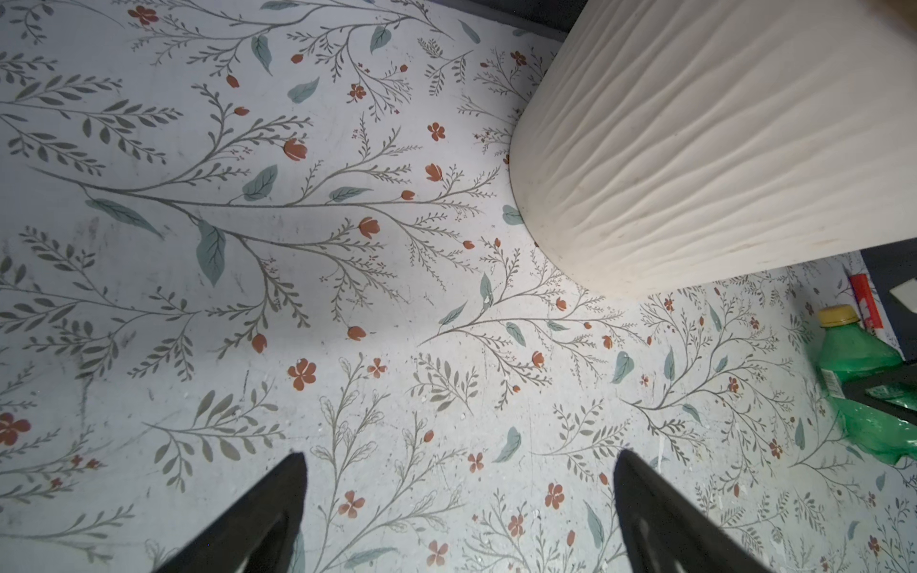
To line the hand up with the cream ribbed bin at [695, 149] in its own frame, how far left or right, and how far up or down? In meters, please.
right by 0.119; up by 0.073
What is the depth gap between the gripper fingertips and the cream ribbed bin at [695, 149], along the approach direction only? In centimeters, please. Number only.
10.8
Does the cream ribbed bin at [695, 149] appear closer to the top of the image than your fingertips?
yes
